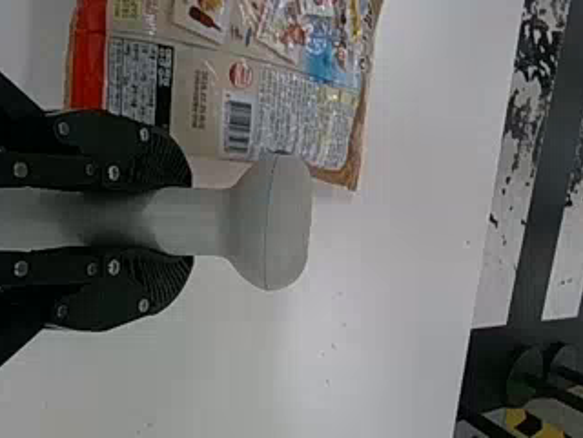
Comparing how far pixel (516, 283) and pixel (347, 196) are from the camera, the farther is pixel (516, 283).
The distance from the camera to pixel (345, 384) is forty centimetres.
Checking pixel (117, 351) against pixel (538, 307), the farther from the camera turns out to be pixel (538, 307).
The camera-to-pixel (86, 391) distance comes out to twenty-eight centimetres.
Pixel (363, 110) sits thirty-one centimetres from the camera.
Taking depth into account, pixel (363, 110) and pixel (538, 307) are two hundred sixteen centimetres apart.
